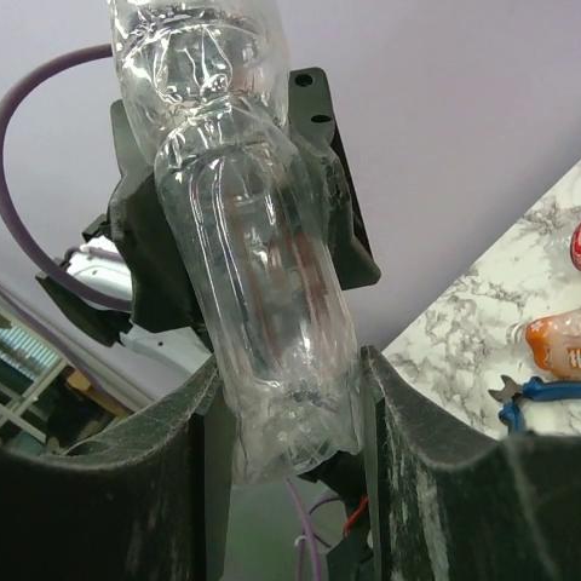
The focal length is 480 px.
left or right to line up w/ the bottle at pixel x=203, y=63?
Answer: Left
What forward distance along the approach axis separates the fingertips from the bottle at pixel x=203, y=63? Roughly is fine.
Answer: 6 cm
